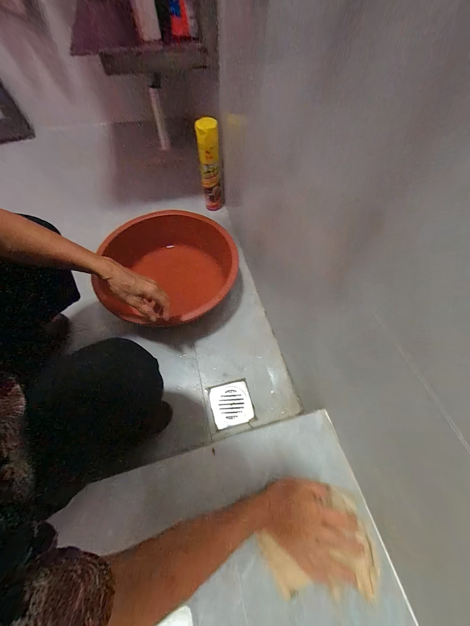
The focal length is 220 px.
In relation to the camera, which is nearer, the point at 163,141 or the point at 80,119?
the point at 163,141

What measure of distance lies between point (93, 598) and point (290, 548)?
265mm

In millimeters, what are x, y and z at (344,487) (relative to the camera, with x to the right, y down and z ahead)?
(178, 285, 353)

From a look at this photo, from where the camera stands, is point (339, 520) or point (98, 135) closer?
point (339, 520)

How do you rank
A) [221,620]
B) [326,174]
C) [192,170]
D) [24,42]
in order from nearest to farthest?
1. [221,620]
2. [326,174]
3. [192,170]
4. [24,42]

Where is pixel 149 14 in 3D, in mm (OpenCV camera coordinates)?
(-200, -694, 503)

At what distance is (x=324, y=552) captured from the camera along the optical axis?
31.5 cm

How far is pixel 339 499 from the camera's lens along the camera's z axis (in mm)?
341

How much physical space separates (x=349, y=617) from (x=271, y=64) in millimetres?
829

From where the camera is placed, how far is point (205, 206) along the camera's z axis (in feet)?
2.860

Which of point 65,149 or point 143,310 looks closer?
point 143,310

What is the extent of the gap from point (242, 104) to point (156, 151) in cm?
60.3

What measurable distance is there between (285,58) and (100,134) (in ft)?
3.732

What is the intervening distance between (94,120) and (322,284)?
1.310m

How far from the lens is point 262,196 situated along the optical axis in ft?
2.556

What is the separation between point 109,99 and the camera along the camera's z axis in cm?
90.2

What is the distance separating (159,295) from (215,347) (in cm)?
26.1

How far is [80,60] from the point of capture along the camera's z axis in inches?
33.14

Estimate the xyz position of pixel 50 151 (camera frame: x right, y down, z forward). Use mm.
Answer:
(-944, -823, 1105)

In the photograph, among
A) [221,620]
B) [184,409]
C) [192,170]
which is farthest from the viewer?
[192,170]

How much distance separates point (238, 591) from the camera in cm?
30.5

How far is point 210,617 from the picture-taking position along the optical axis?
293mm

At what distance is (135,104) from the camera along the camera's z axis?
34.32 inches
